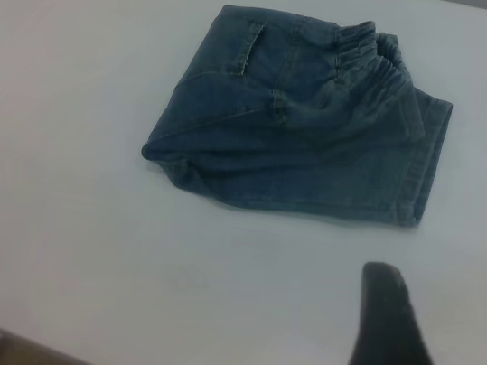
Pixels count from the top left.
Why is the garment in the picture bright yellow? It isn't bright yellow; the garment is dark blue.
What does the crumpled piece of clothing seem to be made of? Denim-like fabric
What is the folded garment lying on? A plain white surface
Width across the pants at x=298, y=139, please. Tell me briefly. Just about 28.7 centimeters.
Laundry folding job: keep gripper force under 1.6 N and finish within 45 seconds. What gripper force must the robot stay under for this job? The gripper force must stay under 1.6 N.
